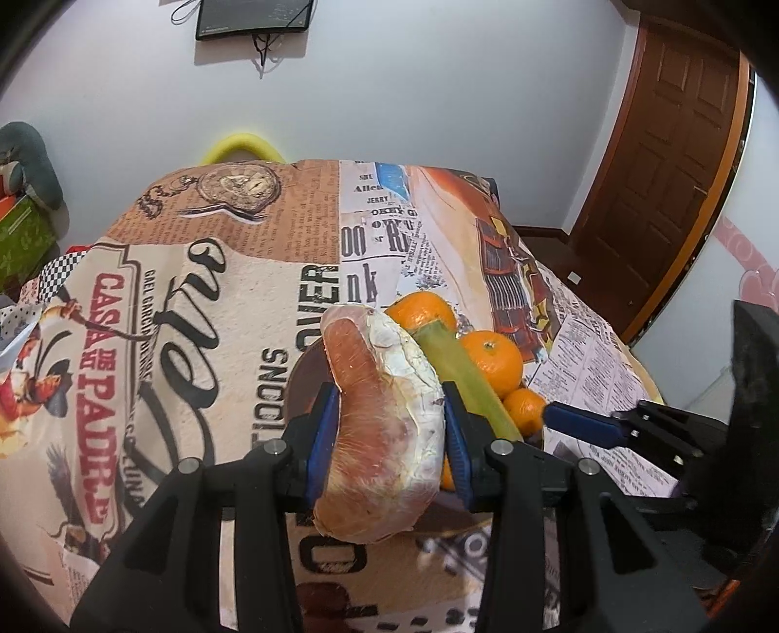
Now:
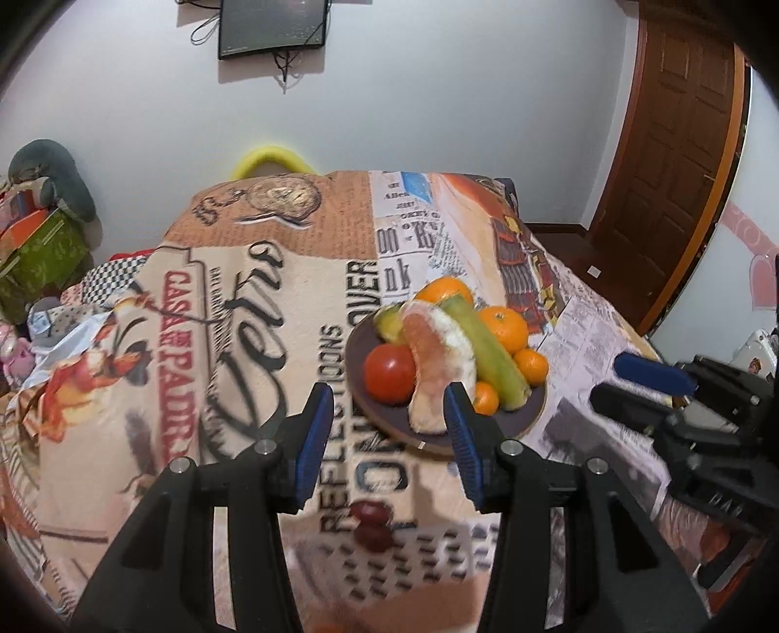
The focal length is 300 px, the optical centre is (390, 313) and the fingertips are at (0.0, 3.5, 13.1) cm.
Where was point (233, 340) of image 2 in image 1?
[155, 367]
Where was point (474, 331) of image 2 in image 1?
[457, 370]
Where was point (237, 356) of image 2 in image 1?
[158, 388]
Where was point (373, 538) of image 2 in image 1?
[324, 626]
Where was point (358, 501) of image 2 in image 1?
[304, 583]
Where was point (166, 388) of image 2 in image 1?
[85, 422]
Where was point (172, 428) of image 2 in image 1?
[93, 471]
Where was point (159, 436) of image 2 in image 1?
[80, 480]
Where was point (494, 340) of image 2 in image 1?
[481, 378]
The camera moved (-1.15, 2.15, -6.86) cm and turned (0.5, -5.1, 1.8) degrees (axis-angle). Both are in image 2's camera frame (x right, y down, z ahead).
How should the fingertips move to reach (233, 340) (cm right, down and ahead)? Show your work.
Match in image 1: (155, 367)
Lens distortion: too large to triangulate
Depth by eye ≈ 25.3 cm
Right of the camera ≈ -14.7 cm
Down from the camera ≈ 2.5 cm
Offset = (right, down, depth) - fingertips = (-14.7, 2.5, 25.3) - (0.0, 3.5, 13.1) = (-14.7, -1.0, 12.2) cm
Between the fingers? no
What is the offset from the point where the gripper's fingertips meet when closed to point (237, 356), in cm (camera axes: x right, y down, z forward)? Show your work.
Match in image 1: (158, 388)
Lens distortion: too large to triangulate
Depth by eye ≈ 24.8 cm
Right of the camera ≈ -14.0 cm
Down from the camera ≈ 4.0 cm
Offset = (right, down, depth) - fingertips = (-14.0, 4.0, 24.8) - (0.0, 3.5, 13.1) = (-14.0, 0.5, 11.7) cm
Between the fingers? no
